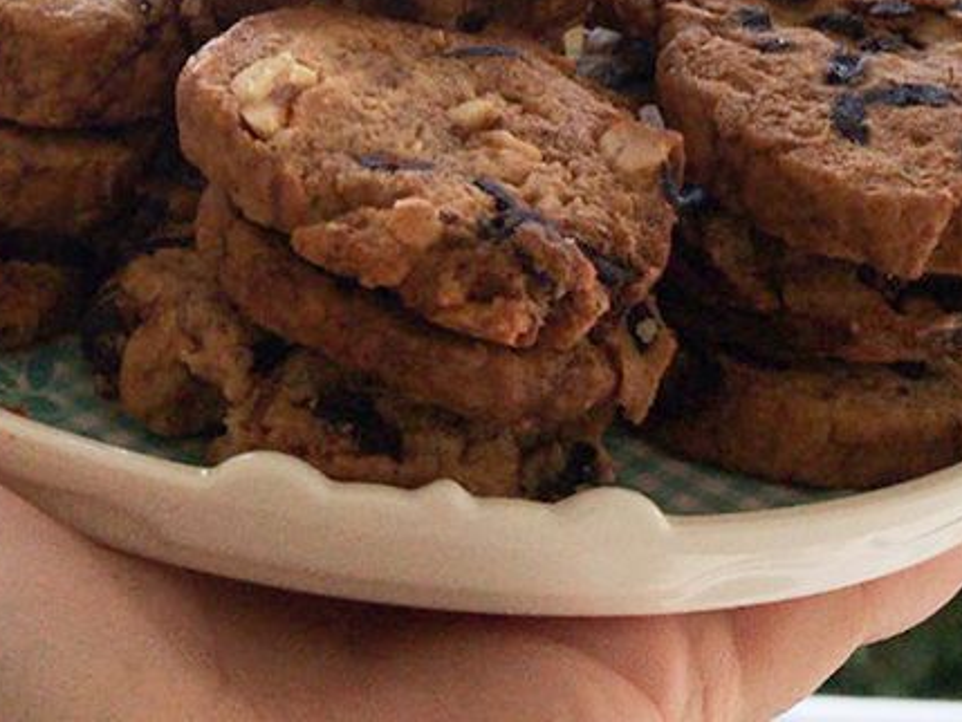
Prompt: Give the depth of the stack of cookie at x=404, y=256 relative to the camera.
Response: I'd estimate 11.6 inches.

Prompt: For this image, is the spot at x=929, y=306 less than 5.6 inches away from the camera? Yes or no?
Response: no

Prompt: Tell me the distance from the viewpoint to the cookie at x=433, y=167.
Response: Depth: 12.2 inches.

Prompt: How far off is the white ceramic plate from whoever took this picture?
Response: 11.4 inches from the camera.

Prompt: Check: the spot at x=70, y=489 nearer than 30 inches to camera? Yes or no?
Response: yes

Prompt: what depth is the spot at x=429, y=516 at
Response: 11.4 inches from the camera.

